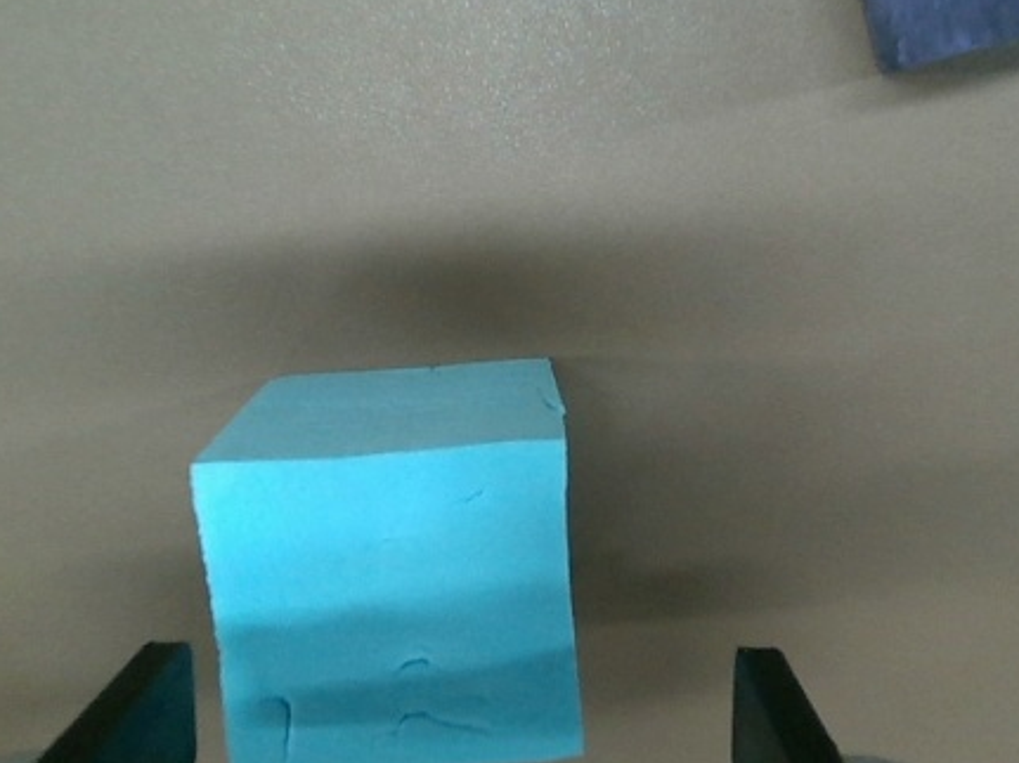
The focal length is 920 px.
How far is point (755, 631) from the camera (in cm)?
21.9
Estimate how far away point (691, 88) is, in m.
0.196
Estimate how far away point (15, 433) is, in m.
0.203
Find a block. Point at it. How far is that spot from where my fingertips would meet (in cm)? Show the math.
Where the fingertips would meet: at (467, 668), depth ≈ 16.4 cm
Block: at (379, 506), depth ≈ 14.8 cm
Ahead = object depth − fingertip depth = 14.8 − 16.4 = -1.6 cm
Right of the fingertips ≈ -1.3 cm
Down from the fingertips ≈ -3.2 cm
Distance = √(ahead² + right² + down²) = √((-1.6)² + (-1.3)² + (-3.2)²) = 3.8 cm
